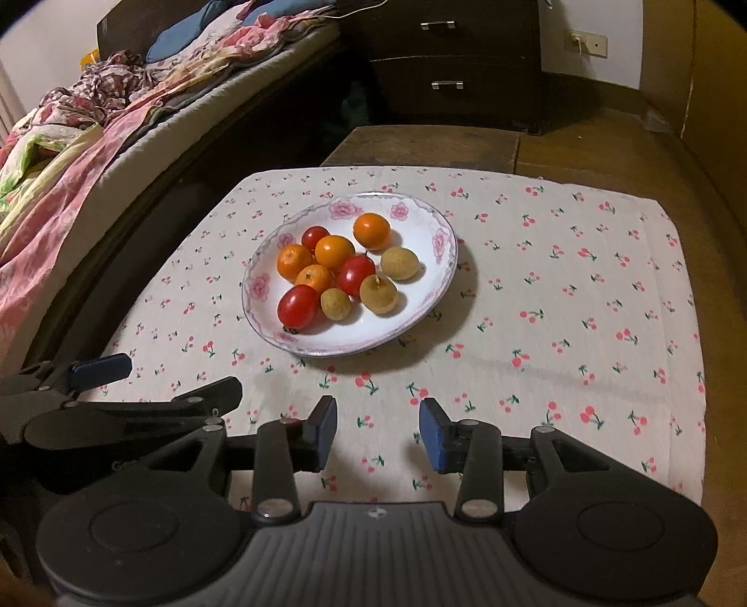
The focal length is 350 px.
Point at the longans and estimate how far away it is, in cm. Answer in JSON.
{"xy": [378, 294], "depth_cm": 25.9}
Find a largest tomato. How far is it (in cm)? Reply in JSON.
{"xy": [298, 306], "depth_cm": 26.2}
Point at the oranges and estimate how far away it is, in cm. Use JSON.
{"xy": [334, 252], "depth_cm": 29.3}
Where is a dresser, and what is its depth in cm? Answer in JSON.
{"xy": [448, 61], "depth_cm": 76.8}
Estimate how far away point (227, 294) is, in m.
0.338
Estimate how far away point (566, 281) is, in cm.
26.0
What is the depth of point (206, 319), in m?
0.324
